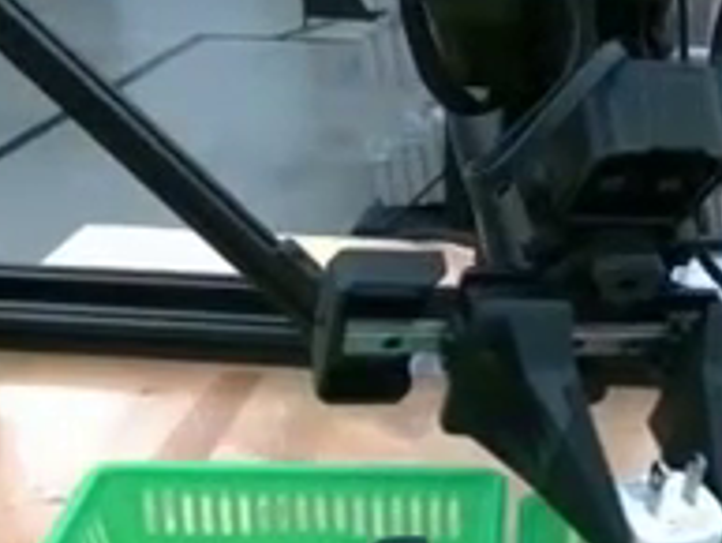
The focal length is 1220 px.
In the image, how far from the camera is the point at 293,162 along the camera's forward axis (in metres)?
3.524

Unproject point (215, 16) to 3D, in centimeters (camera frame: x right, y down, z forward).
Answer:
(-53.8, -97.9, 494.4)

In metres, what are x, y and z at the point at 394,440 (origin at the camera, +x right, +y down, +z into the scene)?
(0.018, 0.081, 0.576)

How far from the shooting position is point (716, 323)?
37.2cm

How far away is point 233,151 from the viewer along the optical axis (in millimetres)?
3625

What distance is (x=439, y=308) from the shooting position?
0.366m

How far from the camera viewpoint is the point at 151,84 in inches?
172.28

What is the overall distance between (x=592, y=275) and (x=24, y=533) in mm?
282

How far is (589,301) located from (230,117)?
3651 mm

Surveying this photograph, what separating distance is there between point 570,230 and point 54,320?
15.12 inches

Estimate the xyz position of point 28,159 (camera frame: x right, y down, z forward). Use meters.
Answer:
(-0.916, -0.306, 3.634)

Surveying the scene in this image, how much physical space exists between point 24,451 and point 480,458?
21.4cm

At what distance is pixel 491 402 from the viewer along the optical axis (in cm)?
36.5

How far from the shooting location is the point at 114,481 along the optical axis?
0.453 m

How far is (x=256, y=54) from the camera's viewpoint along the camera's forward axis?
473.8 cm

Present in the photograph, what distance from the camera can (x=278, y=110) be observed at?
404.9cm
